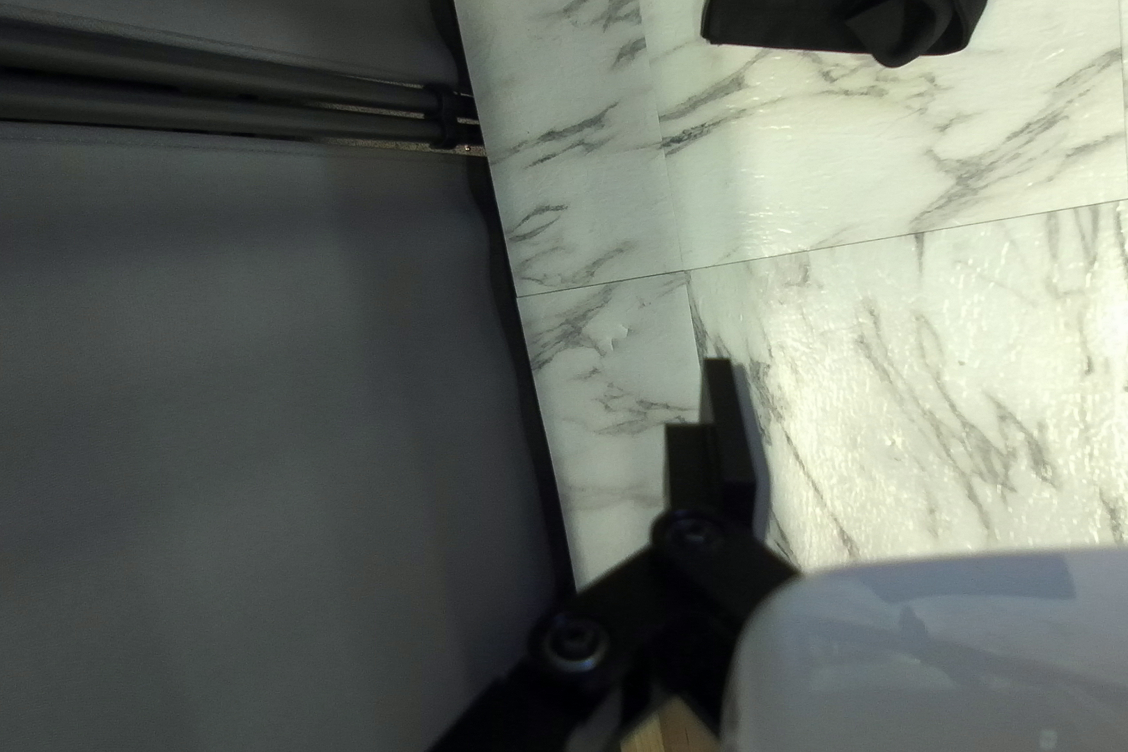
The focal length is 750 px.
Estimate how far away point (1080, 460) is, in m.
0.539
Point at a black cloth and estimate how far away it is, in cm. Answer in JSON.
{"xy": [897, 30], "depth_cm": 48.5}
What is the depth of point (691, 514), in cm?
10.6
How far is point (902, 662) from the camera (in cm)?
6.7
